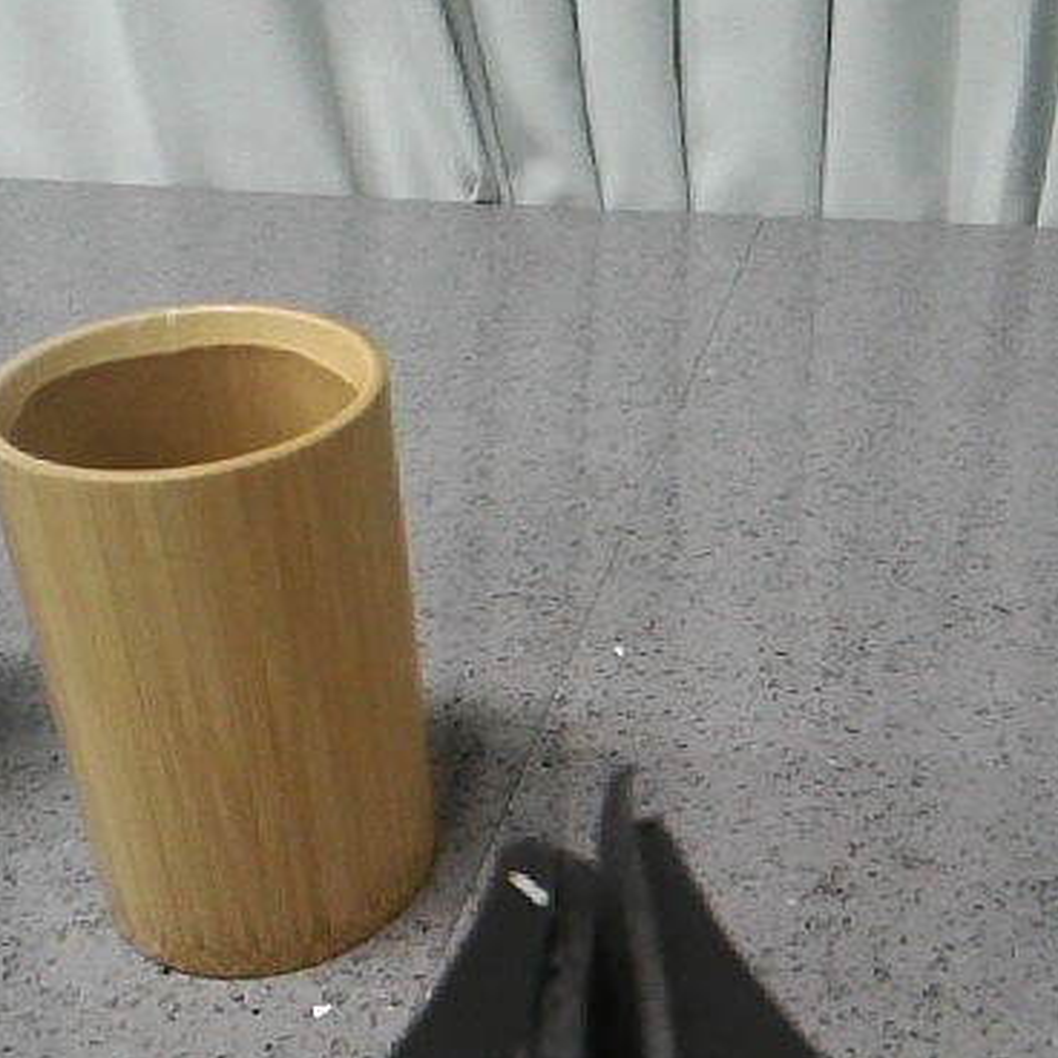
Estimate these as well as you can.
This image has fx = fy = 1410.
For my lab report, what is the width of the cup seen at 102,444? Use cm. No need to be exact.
8cm.

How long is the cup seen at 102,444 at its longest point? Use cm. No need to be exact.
15cm.

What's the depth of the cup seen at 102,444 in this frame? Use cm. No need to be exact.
32cm.

